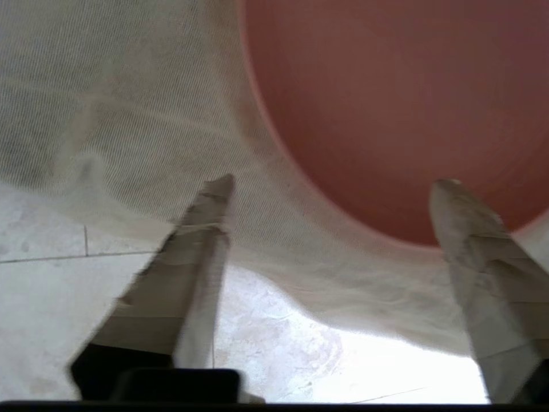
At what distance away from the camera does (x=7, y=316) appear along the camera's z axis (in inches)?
22.44

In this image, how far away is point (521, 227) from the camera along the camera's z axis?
181 millimetres

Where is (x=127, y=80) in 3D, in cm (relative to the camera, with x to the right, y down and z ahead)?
(-5.9, -5.0, 15.5)

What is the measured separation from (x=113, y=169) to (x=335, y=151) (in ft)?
0.322

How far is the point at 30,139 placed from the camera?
159mm

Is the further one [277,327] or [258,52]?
[277,327]

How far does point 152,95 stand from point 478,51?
16.1cm

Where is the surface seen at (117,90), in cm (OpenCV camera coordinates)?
(-6.3, -4.7, 15.6)

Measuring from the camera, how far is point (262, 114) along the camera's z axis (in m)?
0.159

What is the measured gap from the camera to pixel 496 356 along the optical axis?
78 millimetres

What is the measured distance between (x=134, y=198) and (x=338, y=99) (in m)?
0.103

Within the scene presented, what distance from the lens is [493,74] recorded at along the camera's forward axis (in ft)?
0.613

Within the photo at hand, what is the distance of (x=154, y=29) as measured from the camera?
5.98 inches

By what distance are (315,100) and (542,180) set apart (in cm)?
13.2

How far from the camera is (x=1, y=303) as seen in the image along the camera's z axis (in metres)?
0.567

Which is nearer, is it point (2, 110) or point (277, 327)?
point (2, 110)

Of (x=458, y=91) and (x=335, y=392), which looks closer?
(x=458, y=91)

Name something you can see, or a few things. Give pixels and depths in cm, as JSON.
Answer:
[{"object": "plate", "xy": [441, 103], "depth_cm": 18.3}]
